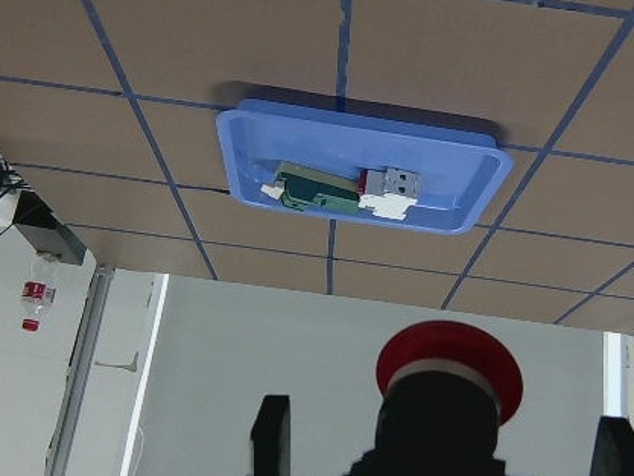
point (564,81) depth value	0.674 m
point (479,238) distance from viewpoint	1.072 m
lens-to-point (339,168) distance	0.913 m
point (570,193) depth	0.891 m
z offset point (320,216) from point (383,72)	0.289 m
